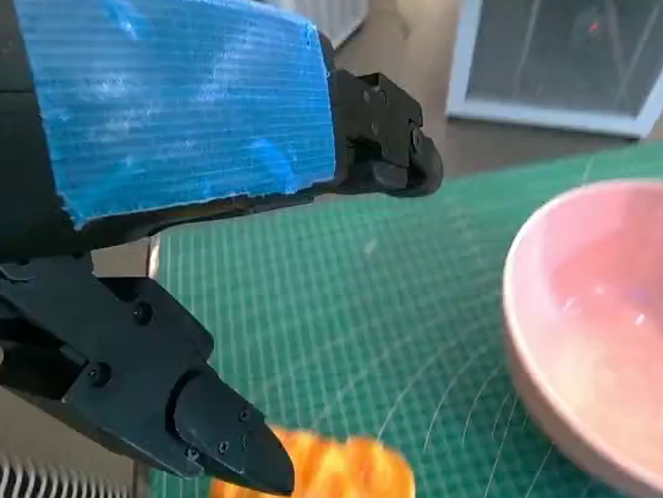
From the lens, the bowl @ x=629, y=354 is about 32.0 cm away.
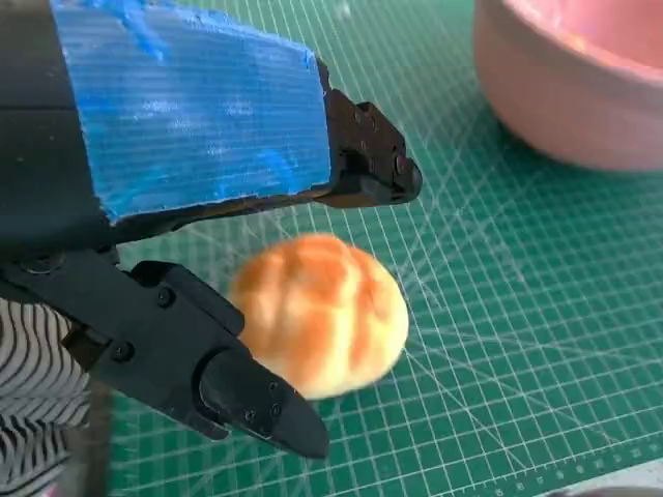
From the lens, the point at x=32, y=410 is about 16.5 cm away.
